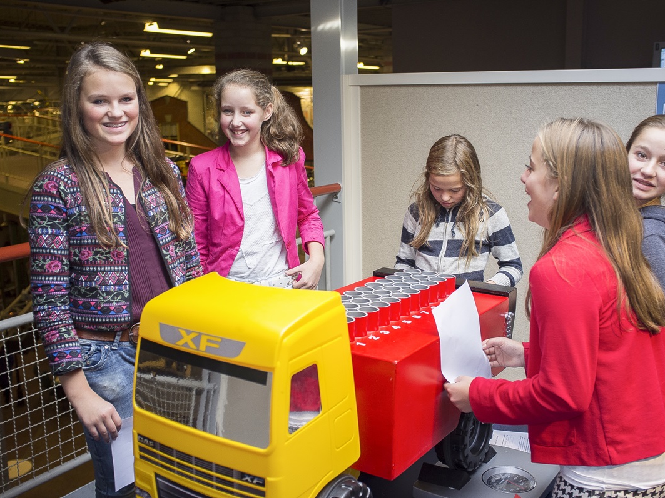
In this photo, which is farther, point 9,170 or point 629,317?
point 9,170

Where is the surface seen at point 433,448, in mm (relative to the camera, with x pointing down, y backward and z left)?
(591, -1871, -299)

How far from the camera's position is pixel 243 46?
11.5 meters

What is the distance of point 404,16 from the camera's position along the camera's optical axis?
383 inches

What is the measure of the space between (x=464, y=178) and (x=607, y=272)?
3.65 ft

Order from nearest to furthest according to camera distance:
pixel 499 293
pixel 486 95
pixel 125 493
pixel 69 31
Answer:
pixel 125 493
pixel 499 293
pixel 486 95
pixel 69 31

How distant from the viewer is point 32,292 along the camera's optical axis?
4.60 ft

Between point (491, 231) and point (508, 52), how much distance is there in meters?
7.26

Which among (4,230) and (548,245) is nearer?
(548,245)

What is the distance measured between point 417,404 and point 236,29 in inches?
438

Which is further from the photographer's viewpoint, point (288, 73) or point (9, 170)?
point (288, 73)

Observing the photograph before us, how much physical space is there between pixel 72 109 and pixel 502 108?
7.88ft

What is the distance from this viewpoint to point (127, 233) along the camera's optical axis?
1.51 m

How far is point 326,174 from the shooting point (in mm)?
3859

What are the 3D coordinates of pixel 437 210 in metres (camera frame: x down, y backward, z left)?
(-0.15, -2.41, -0.40)

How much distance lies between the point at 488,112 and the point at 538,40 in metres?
5.91

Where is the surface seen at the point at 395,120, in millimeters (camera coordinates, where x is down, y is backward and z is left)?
(-749, -3692, -369)

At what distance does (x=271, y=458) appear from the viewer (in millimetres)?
1059

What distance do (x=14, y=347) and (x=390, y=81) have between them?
10047mm

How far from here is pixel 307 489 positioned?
1141 mm

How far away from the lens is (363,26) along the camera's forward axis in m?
13.9

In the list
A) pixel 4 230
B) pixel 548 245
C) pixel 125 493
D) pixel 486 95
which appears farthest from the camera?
pixel 4 230

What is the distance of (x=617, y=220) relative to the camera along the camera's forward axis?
4.10ft
